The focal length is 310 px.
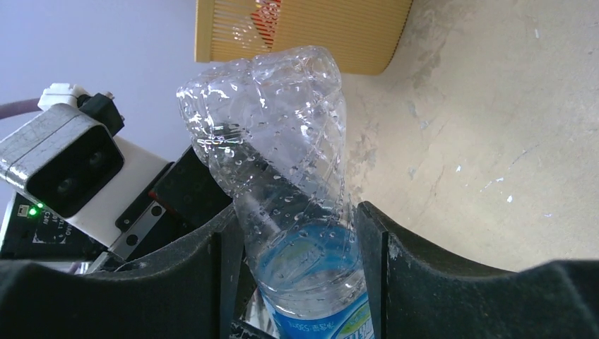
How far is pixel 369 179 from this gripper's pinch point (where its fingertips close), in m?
0.415

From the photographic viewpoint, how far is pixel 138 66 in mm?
615

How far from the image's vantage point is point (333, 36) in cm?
44.1

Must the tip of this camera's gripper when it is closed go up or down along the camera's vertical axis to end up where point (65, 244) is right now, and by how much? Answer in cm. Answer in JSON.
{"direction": "down", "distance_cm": 3.1}

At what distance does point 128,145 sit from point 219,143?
81 mm

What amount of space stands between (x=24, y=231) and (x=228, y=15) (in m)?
0.325

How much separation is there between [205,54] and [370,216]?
388 millimetres

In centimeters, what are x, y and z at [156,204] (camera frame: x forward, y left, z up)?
(17.9, 8.7, -1.8)

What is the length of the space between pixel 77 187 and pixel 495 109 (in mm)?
364

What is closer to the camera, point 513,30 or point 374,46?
point 513,30

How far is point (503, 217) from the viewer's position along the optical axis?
0.304m

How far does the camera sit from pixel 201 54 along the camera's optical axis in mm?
417

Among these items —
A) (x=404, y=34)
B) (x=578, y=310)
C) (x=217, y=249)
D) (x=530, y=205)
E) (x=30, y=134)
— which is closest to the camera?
(x=578, y=310)

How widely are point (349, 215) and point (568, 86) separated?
0.248 metres

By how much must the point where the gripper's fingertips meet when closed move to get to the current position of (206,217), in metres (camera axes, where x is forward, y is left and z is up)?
(0.038, 0.059, -0.011)

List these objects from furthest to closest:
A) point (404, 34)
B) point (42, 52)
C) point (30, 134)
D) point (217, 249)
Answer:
1. point (42, 52)
2. point (404, 34)
3. point (30, 134)
4. point (217, 249)

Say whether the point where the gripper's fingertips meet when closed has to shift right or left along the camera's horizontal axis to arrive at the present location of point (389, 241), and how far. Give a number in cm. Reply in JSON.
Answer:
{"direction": "right", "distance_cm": 2.8}

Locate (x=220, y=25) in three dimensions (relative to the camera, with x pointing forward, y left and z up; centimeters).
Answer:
(39.5, 11.0, 19.4)

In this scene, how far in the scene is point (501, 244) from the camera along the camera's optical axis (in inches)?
12.00

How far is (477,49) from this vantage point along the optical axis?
34.0 centimetres

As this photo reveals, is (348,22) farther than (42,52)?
No

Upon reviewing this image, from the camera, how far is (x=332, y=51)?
17.99 inches

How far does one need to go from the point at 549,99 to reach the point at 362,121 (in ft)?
1.098

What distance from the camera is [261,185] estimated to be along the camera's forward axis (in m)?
0.135

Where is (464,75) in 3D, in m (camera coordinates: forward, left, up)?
(0.357, -0.188, 0.115)

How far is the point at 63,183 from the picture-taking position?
5.75 inches

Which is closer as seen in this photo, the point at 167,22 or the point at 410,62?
the point at 410,62
